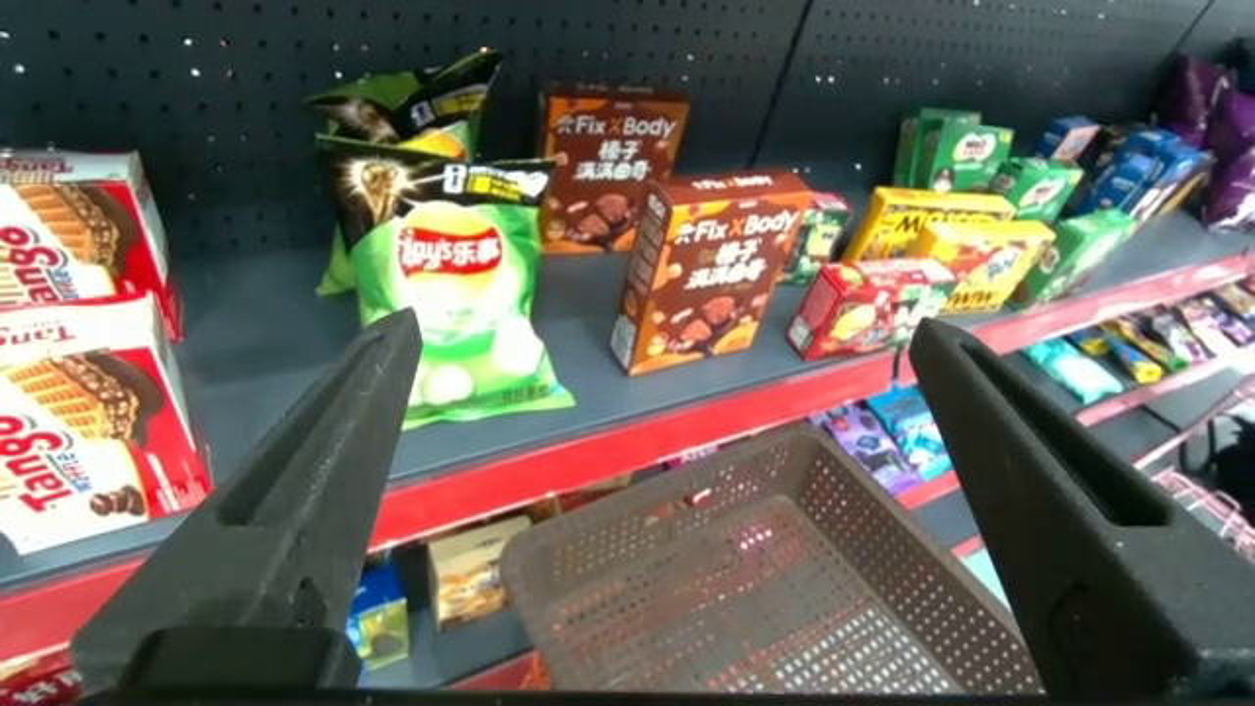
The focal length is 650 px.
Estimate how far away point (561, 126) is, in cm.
58.1
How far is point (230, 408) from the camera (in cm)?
46.3
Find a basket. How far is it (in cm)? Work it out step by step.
Pixel: (763, 569)
Endpoints: (504, 556), (955, 560)
Size in pixels = sqrt((955 - 504)^2 + (560 - 556)^2) = 451 px
Physical size ≈ 39.1 cm
Depth = focal length * physical size / size in pixels = 650 * 39.1 / 451 = 56.4 cm
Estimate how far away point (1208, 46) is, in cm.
118.4
